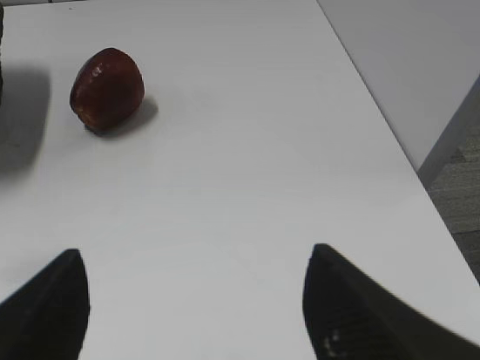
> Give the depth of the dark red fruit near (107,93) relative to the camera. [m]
roughly 0.449 m
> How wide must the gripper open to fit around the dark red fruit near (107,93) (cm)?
roughly 8.3 cm
